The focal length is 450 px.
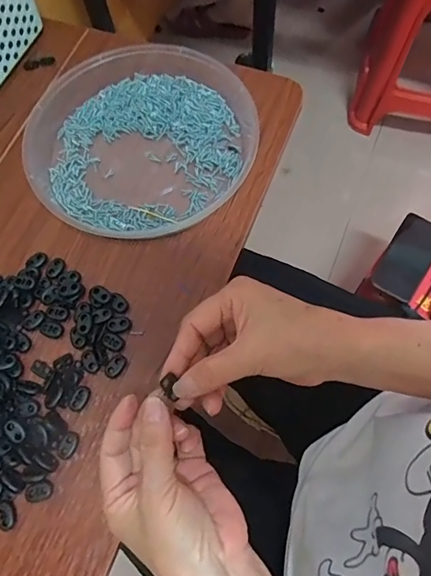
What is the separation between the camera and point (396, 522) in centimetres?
28.1

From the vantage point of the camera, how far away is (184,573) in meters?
0.25

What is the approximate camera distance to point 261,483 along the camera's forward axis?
507 millimetres

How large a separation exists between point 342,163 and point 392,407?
34.27 inches

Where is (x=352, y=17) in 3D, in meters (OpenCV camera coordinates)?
(0.431, -0.853, 1.426)

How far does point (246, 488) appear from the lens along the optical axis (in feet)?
1.65

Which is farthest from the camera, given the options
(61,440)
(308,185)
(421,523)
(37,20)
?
(308,185)

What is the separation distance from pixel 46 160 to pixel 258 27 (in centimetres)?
51.4

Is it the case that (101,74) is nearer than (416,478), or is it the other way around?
(416,478)

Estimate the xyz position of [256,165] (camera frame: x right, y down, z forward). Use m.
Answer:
(0.042, -0.123, 0.456)

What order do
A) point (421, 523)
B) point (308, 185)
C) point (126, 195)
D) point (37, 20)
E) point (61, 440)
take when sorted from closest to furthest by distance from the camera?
point (421, 523), point (61, 440), point (126, 195), point (37, 20), point (308, 185)

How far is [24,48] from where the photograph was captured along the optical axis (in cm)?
54.2

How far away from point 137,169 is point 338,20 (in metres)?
1.29

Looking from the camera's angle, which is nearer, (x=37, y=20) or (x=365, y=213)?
(x=37, y=20)

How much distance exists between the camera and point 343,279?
1082mm

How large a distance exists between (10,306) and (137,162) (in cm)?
19.7

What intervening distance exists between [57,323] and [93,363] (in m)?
0.05

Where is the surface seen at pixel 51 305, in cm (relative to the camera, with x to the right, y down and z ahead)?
(-15.4, 1.6, 42.4)

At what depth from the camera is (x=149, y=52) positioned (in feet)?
1.63

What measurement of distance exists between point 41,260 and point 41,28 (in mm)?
316

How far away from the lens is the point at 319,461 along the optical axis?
0.40 m

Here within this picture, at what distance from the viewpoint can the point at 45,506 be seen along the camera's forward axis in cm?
37.0

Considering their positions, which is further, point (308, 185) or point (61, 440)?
point (308, 185)
